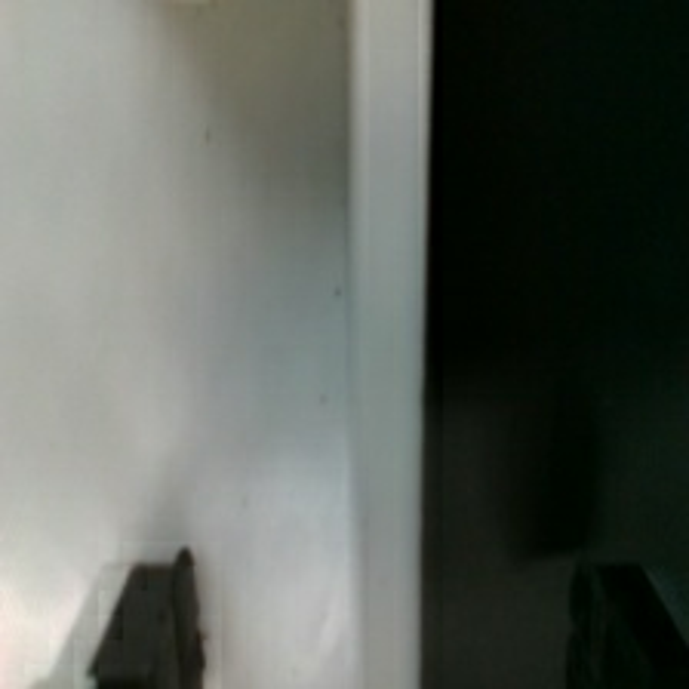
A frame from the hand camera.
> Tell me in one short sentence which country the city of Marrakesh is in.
Marrakesh is in Morocco.
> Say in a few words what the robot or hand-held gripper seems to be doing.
Moving close to a pale panel's edge
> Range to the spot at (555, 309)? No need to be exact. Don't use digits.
Eighty-four millimetres.
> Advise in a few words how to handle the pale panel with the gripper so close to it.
Approach slowly and avoid scraping it
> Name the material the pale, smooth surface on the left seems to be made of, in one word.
Metal
